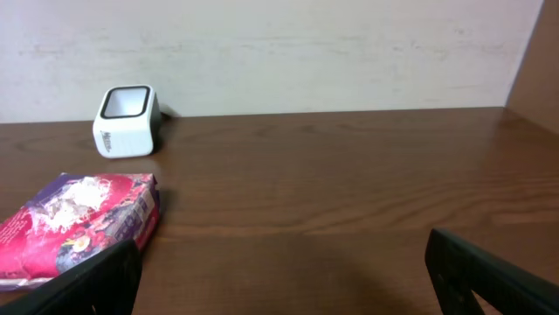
Question: Pixel [75, 262] or pixel [33, 24], farther from camera?
[A] pixel [33, 24]
[B] pixel [75, 262]
Answer: A

Question: How far do you reckon pixel [347, 133] is from pixel [251, 26]?
[A] 15.3cm
[B] 45.6cm
[C] 8.9cm
[D] 26.4cm
Answer: D

Question: For the log: distance between pixel [33, 24] and pixel [232, 204]?
[A] 29.5cm
[B] 50.8cm
Answer: B

Question: Looking from the camera, how much further away is pixel [347, 133] than pixel [232, 204]?
[A] 33.0cm
[B] 16.1cm
[C] 7.9cm
Answer: B

Question: between pixel [527, 227] and pixel [251, 26] which is further from camera
[A] pixel [527, 227]
[B] pixel [251, 26]
Answer: B

Question: From the camera, how far is pixel [281, 131]?
[A] 30.6cm
[B] 54.0cm
[C] 17.4cm
Answer: B

Question: How far apart are pixel [527, 227] and pixel [75, 262] in real space, point to point?
[A] 45.7cm
[B] 167.5cm
[C] 23.9cm
[D] 87.5cm
Answer: A

